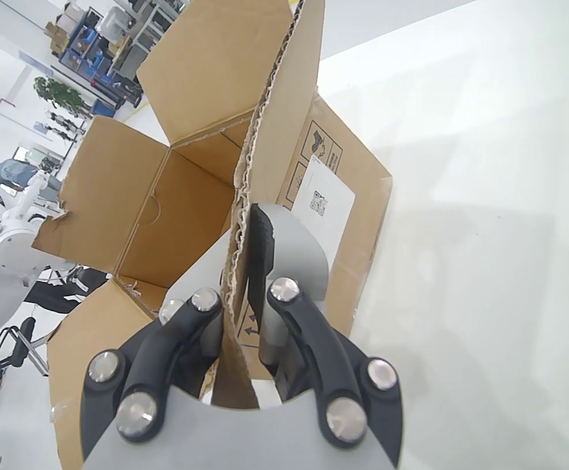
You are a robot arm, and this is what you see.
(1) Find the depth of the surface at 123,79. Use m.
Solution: about 4.448 m
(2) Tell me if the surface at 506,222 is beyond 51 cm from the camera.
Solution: no
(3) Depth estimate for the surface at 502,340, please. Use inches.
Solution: about 8.9 in
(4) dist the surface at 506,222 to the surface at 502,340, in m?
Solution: about 0.098 m
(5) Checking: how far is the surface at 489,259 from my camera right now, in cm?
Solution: about 25.0 cm
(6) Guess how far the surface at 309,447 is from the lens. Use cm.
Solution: about 5.4 cm
